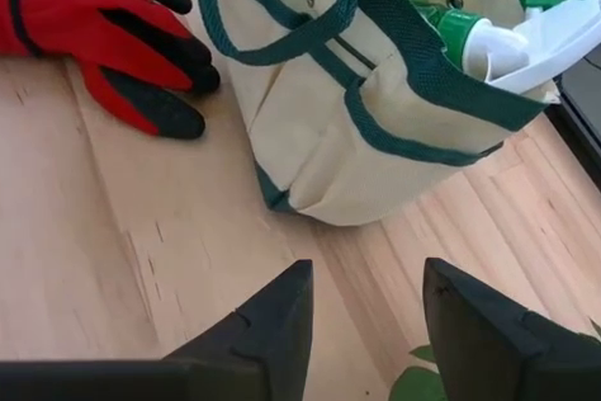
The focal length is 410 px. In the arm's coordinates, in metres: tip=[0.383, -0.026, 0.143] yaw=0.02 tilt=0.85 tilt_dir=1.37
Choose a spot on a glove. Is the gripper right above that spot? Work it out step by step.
Glove: pixel (121, 51)
Going straight down, the gripper lands at: (286, 350)
Error right in the image ≈ -0.119 m
Error up in the image ≈ 0.163 m
Image right, in the arm's axes = (cos(yaw), sin(yaw)) = (cos(0.02), sin(0.02)) = (1.000, 0.020)
Image up, in the arm's axes = (-sin(yaw), cos(yaw)) = (-0.020, 1.000)
Move = error right × image right + error up × image up = -0.119 × (1.000, 0.020) + 0.163 × (-0.020, 1.000) = (-0.122, 0.161) m
New position = tip + move = (0.383, -0.026) + (-0.122, 0.161) = (0.261, 0.135) m
Distance to move = √((-0.122)² + 0.161²) = 0.202 m
Lined up (within 0.02 m)? 0.202 ≥ 0.02, so no
